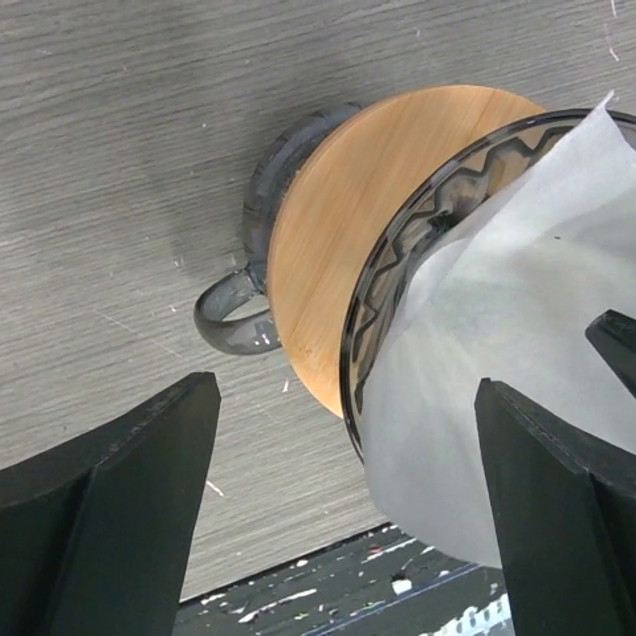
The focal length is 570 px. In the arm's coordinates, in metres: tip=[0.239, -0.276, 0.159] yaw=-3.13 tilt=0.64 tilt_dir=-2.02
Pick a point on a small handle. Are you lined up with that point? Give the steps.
Small handle: pixel (232, 329)
Going straight down, the gripper lands at: (342, 390)
Gap right in the picture ≈ -0.020 m
Gap up in the picture ≈ -0.003 m
Picture right, in the arm's axes = (cos(yaw), sin(yaw)) = (cos(-3.13), sin(-3.13)) = (-1.000, -0.012)
Picture up, in the arm's axes = (-sin(yaw), cos(yaw)) = (0.012, -1.000)
Move = gap right × picture right + gap up × picture up = -0.020 × (-1.000, -0.012) + (-0.003) × (0.012, -1.000) = (0.020, 0.003) m
New position = tip + move = (0.239, -0.276) + (0.020, 0.003) = (0.259, -0.273) m
Length of the move = √(0.020² + 0.003²) = 0.02022 m
Lined up (within 0.02 m)? 0.02022 ≥ 0.02, so no
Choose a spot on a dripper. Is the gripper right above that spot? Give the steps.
Dripper: pixel (361, 225)
Going straight down, the gripper lands at: (342, 390)
Gap right in the picture ≈ 0.016 m
Gap up in the picture ≈ 0.038 m
Picture right, in the arm's axes = (cos(yaw), sin(yaw)) = (cos(-3.13), sin(-3.13)) = (-1.000, -0.012)
Picture up, in the arm's axes = (-sin(yaw), cos(yaw)) = (0.012, -1.000)
Move = gap right × picture right + gap up × picture up = 0.016 × (-1.000, -0.012) + 0.038 × (0.012, -1.000) = (-0.016, -0.038) m
New position = tip + move = (0.239, -0.276) + (-0.016, -0.038) = (0.223, -0.314) m
Length of the move = √((-0.016)² + (-0.038)²) = 0.041 m
Lined up (within 0.02 m)? 0.041 ≥ 0.02, so no
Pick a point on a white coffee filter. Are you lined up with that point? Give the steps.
White coffee filter: pixel (586, 293)
Going straight down, the gripper lands at: (342, 390)
Gap right in the picture ≈ 0.063 m
Gap up in the picture ≈ 0.024 m
Picture right, in the arm's axes = (cos(yaw), sin(yaw)) = (cos(-3.13), sin(-3.13)) = (-1.000, -0.012)
Picture up, in the arm's axes = (-sin(yaw), cos(yaw)) = (0.012, -1.000)
Move = gap right × picture right + gap up × picture up = 0.063 × (-1.000, -0.012) + 0.024 × (0.012, -1.000) = (-0.063, -0.025) m
New position = tip + move = (0.239, -0.276) + (-0.063, -0.025) = (0.176, -0.301) m
Length of the move = √((-0.063)² + (-0.025)²) = 0.068 m
Lined up (within 0.02 m)? 0.068 ≥ 0.02, so no
